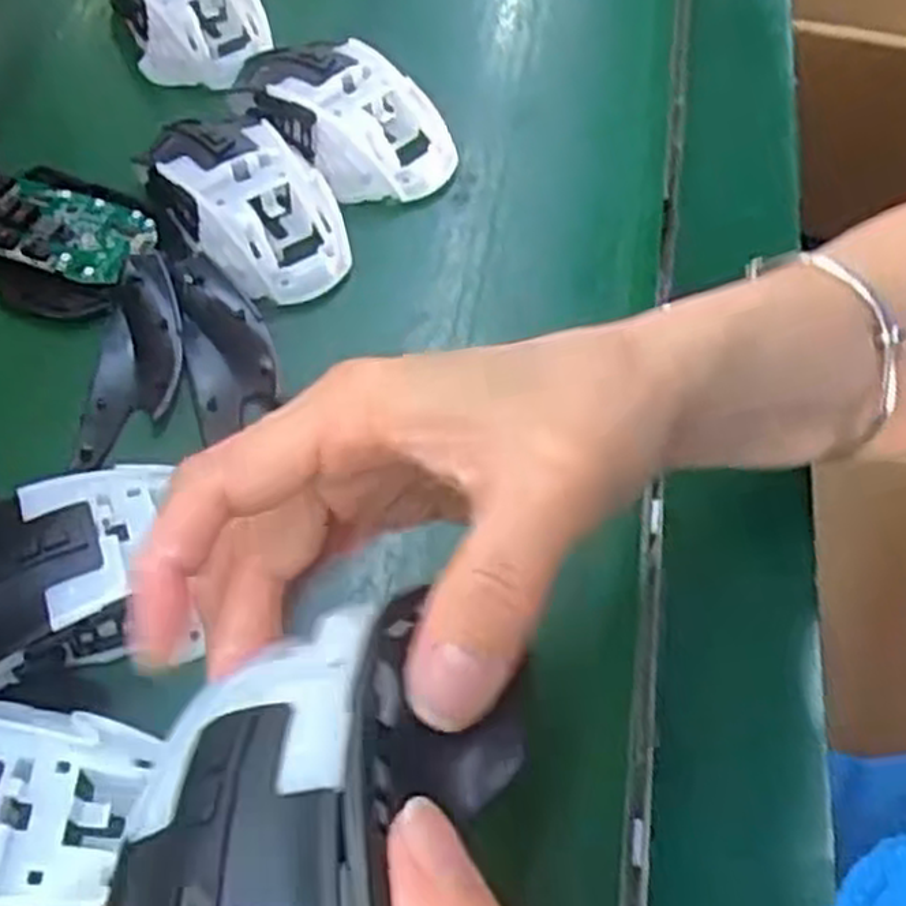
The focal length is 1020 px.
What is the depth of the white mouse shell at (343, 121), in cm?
45.4
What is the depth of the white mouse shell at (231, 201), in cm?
42.3
